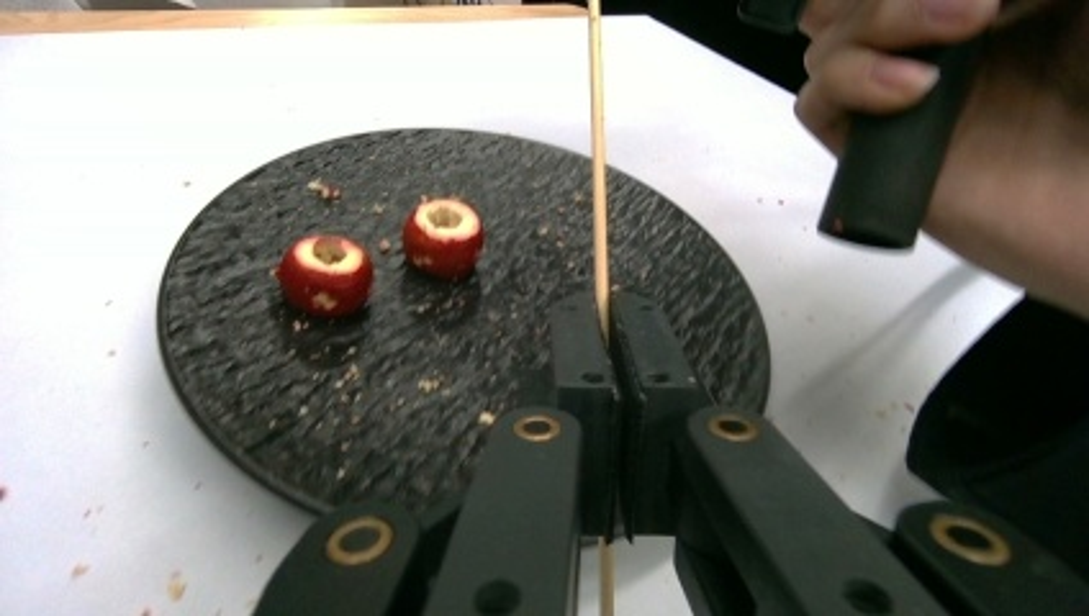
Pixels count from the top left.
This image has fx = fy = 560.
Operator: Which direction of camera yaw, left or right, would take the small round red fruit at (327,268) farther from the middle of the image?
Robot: Right
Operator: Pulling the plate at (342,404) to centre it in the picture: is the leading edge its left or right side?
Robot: Right
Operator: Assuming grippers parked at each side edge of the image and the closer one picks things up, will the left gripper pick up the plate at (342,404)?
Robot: Yes
